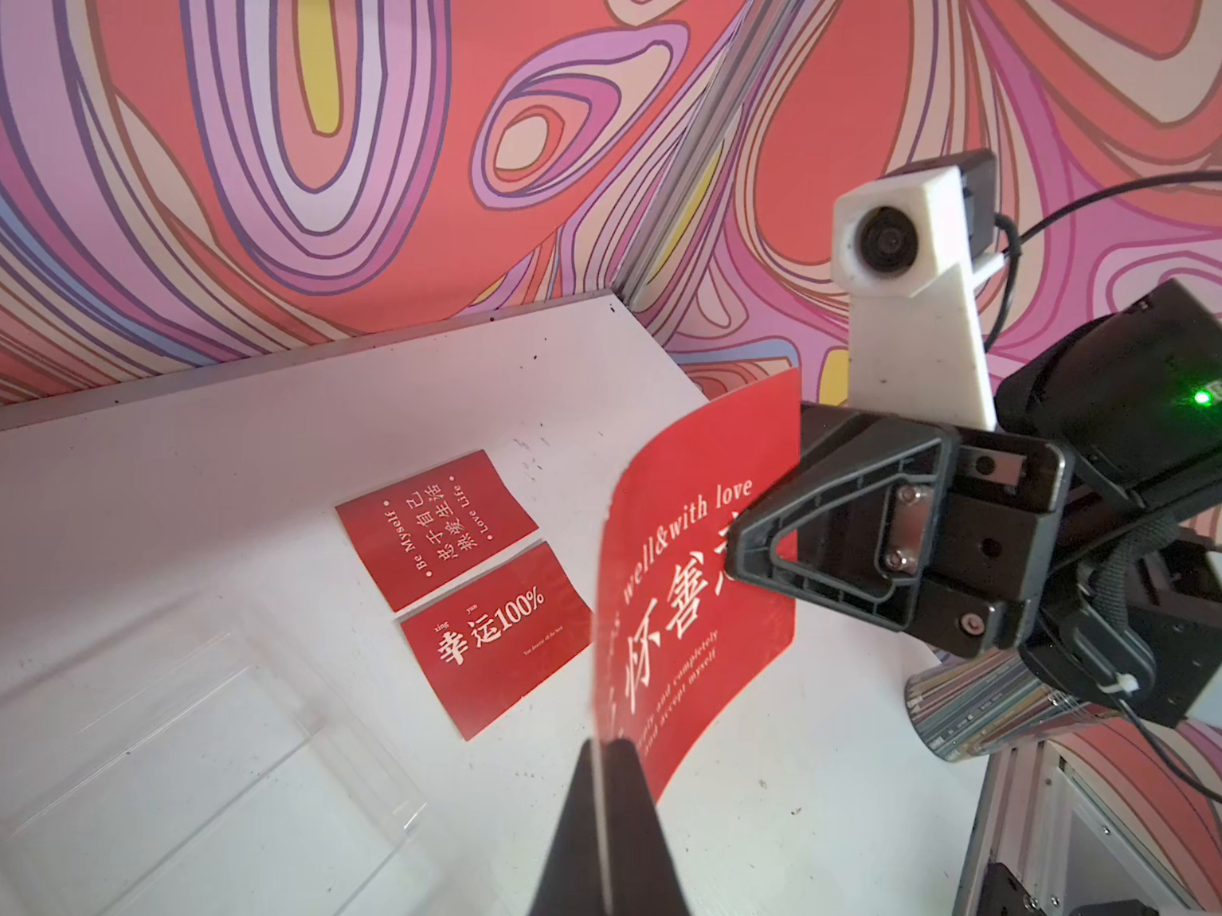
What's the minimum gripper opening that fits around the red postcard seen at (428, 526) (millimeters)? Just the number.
92
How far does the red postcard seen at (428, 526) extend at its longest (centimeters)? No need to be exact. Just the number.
14
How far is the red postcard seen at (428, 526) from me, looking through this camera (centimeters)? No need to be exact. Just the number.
45
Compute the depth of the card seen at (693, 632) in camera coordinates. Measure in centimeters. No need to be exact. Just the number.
15
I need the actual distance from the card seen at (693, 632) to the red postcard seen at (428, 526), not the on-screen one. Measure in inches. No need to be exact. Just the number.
14
